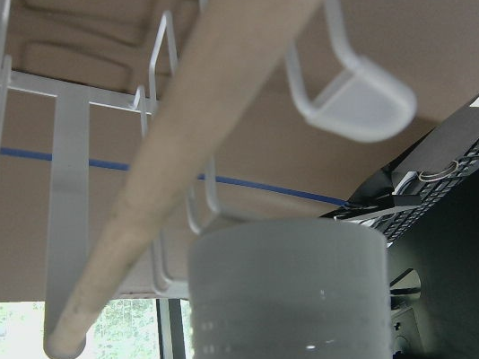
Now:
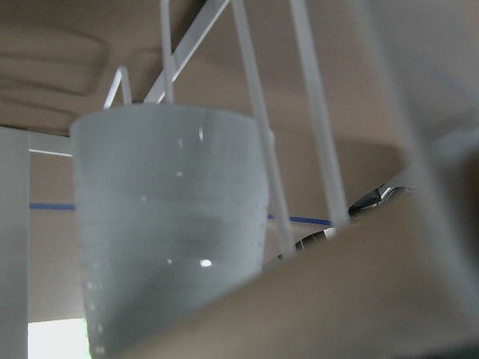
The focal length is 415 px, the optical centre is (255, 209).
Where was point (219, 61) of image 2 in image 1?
hidden
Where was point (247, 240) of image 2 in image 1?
moved
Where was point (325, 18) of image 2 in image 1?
out of view
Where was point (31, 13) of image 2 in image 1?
out of view
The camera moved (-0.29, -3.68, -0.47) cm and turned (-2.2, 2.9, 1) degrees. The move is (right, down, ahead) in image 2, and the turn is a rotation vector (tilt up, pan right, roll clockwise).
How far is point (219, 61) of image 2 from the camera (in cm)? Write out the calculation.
Same point in image 1: hidden, so can't triangulate
Depth ≈ 25.4 cm
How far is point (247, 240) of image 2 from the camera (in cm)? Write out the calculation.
Same point in image 1: it moved, so can't triangulate
Depth ≈ 14.7 cm
